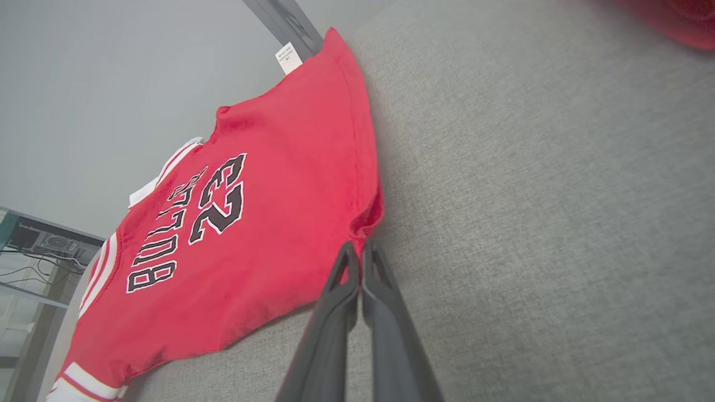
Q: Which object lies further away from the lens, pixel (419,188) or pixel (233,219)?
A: Pixel (233,219)
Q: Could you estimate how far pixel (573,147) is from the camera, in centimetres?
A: Approximately 11.0 centimetres
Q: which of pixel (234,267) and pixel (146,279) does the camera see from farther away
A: Pixel (146,279)
